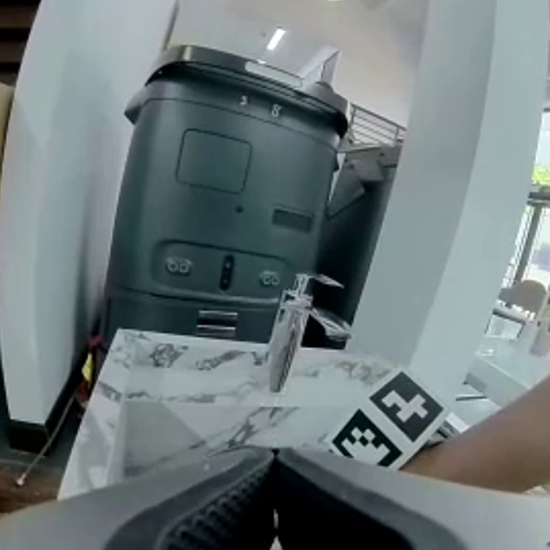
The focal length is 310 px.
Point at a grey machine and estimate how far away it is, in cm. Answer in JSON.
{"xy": [232, 211], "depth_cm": 69.9}
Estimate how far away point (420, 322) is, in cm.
58.4
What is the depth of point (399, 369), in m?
0.269
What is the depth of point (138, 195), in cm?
65.9
